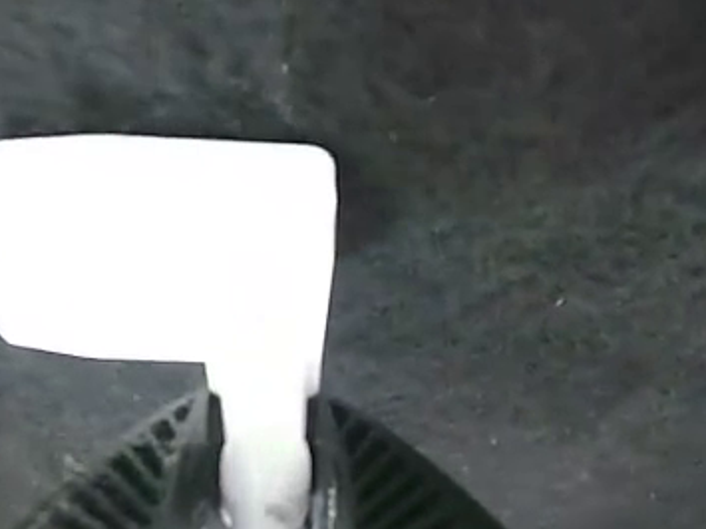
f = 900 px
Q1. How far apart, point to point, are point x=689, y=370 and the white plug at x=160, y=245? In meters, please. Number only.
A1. 0.102

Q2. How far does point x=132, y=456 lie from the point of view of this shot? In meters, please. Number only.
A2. 0.112

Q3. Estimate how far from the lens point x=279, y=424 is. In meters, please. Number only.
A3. 0.121

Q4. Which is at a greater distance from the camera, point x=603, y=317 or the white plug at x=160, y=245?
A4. point x=603, y=317

